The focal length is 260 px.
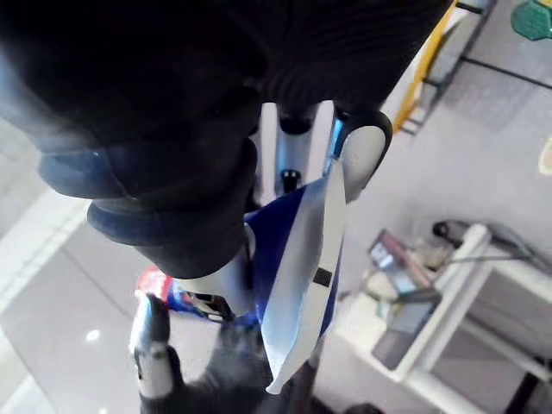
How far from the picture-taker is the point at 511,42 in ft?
1.267

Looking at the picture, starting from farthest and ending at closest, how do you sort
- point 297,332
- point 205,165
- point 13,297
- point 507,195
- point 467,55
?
point 13,297 > point 507,195 > point 467,55 > point 297,332 > point 205,165

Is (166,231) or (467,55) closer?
(166,231)

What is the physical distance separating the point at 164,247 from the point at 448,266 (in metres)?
0.855

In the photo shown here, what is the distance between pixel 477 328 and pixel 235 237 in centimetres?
161.1

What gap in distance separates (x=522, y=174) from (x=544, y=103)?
191mm

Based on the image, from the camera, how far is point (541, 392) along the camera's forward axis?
107.8 centimetres

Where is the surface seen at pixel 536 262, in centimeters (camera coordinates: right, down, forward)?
(71.2, 12.1, 68.4)

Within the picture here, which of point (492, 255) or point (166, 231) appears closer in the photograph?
point (166, 231)

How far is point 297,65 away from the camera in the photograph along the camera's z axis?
67 millimetres

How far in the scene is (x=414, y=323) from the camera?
72.5cm

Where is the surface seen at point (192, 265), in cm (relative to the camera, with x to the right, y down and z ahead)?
(-2.4, 1.5, 8.2)

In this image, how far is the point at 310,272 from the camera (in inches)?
3.38

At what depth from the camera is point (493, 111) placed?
1.612ft

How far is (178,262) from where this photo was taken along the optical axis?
8.0 cm

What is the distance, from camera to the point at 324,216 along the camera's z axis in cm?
8.6

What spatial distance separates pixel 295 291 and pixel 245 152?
0.158 ft

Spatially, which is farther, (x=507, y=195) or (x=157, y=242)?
(x=507, y=195)

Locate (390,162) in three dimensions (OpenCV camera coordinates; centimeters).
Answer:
(38.0, -17.2, 82.0)

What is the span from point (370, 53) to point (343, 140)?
5.1 centimetres

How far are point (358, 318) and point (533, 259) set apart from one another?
581 millimetres

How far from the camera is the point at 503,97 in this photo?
460 mm

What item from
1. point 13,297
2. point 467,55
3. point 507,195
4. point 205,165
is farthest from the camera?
point 13,297
